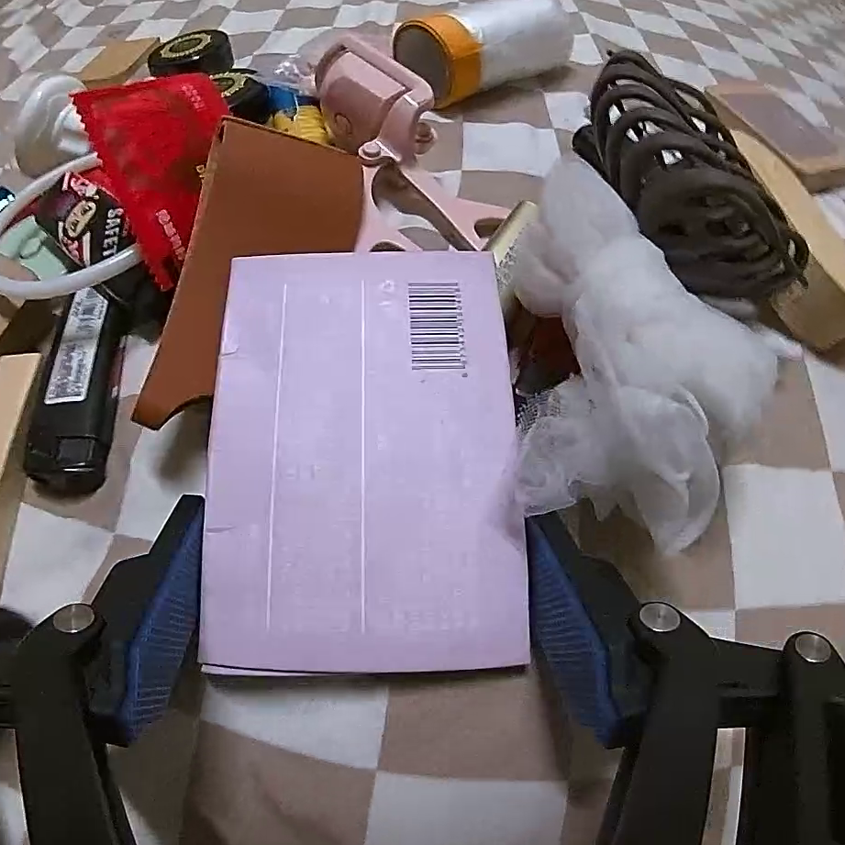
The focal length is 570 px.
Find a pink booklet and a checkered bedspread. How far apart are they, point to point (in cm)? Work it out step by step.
Pink booklet: pixel (362, 531), depth ≈ 10.5 cm
Checkered bedspread: pixel (368, 796), depth ≈ 8.8 cm
Gap across the image ≈ 5.4 cm
Depth gap = 10.5 - 8.8 = 1.7 cm
Distance = sqrt(gap across the image^2 + depth gap^2) = sqrt(5.4^2 + 1.7^2) = 5.7 cm
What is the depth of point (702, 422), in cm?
8.5
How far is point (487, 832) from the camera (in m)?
0.081
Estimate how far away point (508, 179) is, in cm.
19.6
